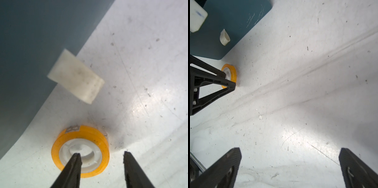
In this image, point (354, 14) is behind point (210, 171) by roughly 1.3 in.
In this image, the tape near (234, 73) is behind point (279, 115) by roughly 2.3 in.
In this image, point (267, 75) is behind point (302, 161) by roughly 1.4 in.
Point (313, 162) is at a depth of 5.2 in.
